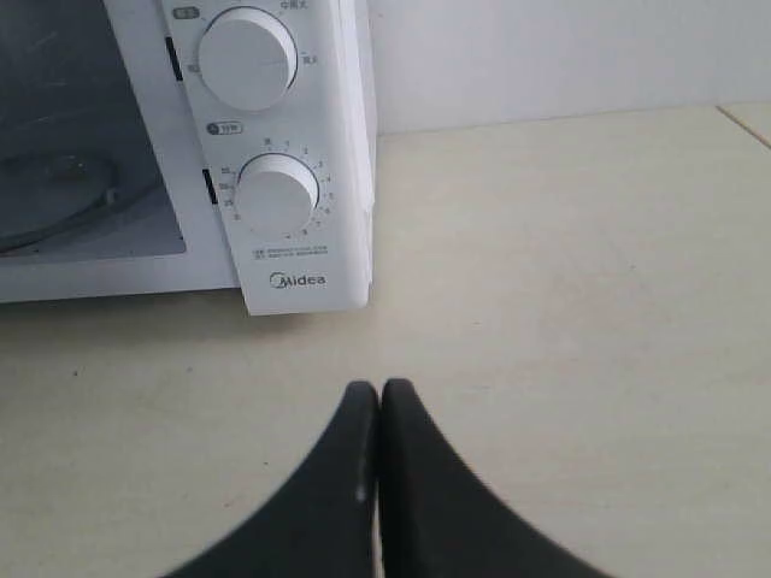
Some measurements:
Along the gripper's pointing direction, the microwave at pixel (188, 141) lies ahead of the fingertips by 23.9 centimetres.
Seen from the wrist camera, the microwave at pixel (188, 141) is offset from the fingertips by 10.6 centimetres left.
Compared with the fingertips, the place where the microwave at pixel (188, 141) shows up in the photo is higher.
